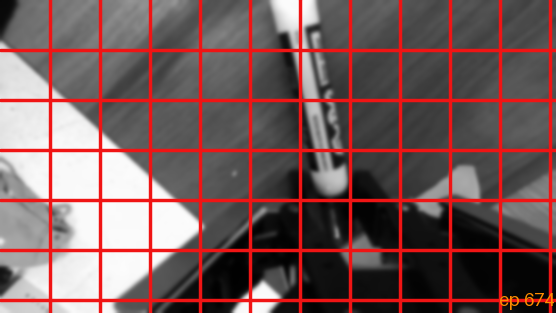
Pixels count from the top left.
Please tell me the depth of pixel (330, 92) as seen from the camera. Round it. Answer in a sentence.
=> I'd estimate 14 cm.
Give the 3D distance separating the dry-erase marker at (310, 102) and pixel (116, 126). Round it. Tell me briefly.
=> roughly 10 cm
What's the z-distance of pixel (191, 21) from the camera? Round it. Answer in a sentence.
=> It's 15 cm away.
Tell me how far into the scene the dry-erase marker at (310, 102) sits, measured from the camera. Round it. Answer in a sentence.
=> It's 14 cm away.
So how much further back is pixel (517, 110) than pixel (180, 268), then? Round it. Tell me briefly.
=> Roughly 6 cm farther from the camera.
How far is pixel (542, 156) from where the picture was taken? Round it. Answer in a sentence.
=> The camera is 16 cm from pixel (542, 156).
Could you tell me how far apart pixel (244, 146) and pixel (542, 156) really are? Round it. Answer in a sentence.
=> My estimate is 15 cm.
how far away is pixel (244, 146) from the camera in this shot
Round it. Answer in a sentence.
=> I'd say 16 cm.
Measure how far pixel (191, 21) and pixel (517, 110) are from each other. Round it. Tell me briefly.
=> Estimated: 16 cm.
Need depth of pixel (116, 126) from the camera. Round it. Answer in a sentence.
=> I'd say 16 cm.
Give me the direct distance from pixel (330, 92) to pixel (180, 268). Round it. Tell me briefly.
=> About 9 cm apart.
